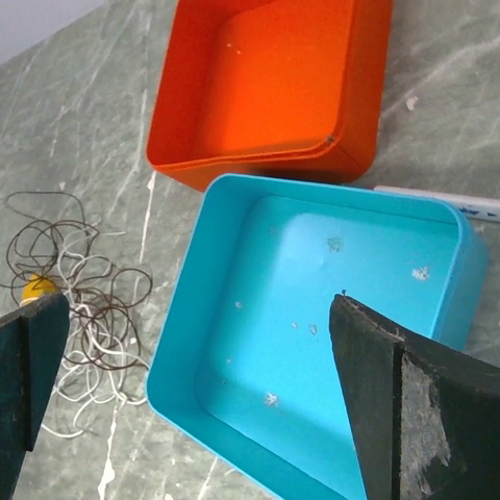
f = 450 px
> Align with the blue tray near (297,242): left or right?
right
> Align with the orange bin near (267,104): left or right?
right
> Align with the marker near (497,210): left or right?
right
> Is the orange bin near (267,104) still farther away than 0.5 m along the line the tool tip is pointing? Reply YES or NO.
NO
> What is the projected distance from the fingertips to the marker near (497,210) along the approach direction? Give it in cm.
10.1 cm
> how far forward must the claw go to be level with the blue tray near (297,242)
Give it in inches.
5.7 in
